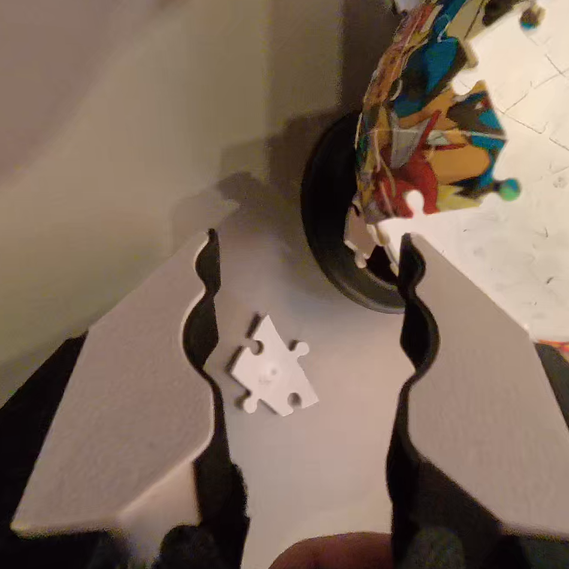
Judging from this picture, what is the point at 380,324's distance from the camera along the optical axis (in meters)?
0.209

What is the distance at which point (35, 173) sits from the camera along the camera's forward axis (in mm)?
158

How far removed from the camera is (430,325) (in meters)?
0.096

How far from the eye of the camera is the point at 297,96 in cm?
19.8

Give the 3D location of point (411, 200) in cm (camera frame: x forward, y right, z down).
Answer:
(12.5, 3.4, -2.2)

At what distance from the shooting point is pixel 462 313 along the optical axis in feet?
0.319

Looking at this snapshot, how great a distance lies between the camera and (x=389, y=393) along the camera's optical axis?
20.8 centimetres

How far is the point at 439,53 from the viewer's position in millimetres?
116

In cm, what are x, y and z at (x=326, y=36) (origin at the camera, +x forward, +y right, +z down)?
(20.5, 1.9, -10.6)

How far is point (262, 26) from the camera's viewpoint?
193mm

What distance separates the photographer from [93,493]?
6.7cm
